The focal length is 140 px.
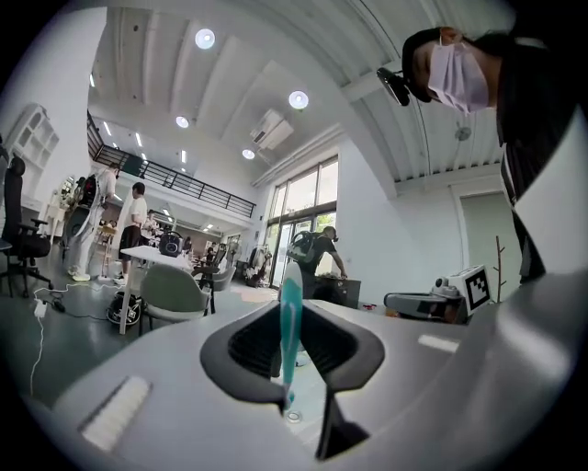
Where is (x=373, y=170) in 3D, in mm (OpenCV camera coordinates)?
(1181, -918, 1747)

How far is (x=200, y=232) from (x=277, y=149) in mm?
5580

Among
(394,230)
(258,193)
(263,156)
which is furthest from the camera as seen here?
(258,193)

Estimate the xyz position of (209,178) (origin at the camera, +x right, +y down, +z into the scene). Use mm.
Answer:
(-3667, -2488, 5421)

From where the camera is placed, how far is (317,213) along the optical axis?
13.298 feet

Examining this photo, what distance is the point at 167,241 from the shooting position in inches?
50.31

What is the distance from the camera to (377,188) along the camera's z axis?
2587 millimetres

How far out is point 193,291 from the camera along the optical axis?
2.245ft

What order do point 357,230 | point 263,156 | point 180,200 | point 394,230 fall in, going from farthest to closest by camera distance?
point 263,156 > point 180,200 > point 357,230 > point 394,230

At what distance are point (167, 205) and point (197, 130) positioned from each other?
3.70 metres

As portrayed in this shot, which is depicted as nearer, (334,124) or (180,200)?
(334,124)

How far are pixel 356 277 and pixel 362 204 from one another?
1524 millimetres

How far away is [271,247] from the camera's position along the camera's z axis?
5383 millimetres

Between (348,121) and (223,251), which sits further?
(223,251)

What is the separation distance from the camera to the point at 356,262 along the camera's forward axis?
8.427 feet

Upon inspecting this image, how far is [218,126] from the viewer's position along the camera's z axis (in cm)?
471.9

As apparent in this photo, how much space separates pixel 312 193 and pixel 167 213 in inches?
251.65

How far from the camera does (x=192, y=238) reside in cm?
614.1

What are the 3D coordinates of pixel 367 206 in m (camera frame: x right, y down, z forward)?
(1.587, -0.571, 2.669)

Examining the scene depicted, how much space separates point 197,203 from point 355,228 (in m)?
5.73

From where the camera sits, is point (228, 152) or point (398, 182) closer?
point (398, 182)

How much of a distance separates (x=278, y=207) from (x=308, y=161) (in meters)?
2.26

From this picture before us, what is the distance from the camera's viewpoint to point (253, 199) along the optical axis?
6962mm
